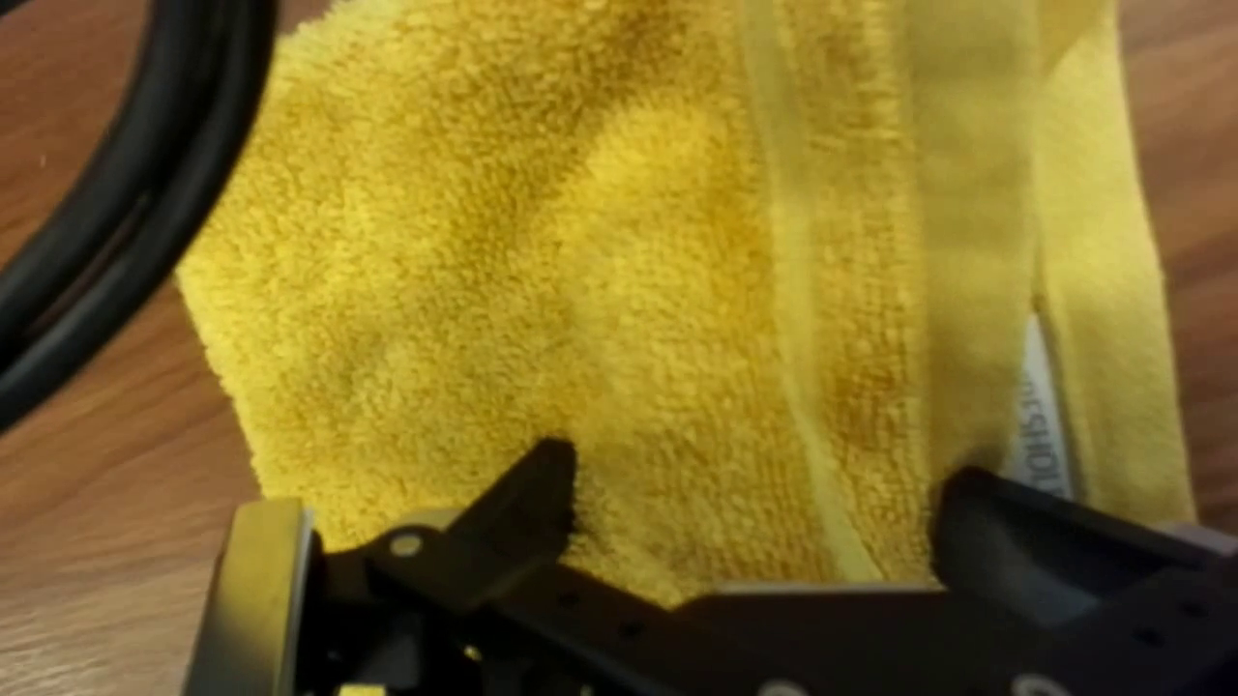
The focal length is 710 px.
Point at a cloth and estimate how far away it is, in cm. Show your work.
Position in the image: (464, 243)
Edge pixels: (186, 303), (1164, 303)
Span in pixels = 1164 - 186 = 978 px
True span ~ 19.7 cm
Distance = focal length * true span / span in pixels = 710 * 19.7 / 978 = 14.3 cm
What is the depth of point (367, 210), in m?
0.149
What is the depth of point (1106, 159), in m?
0.123
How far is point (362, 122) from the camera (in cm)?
14.6
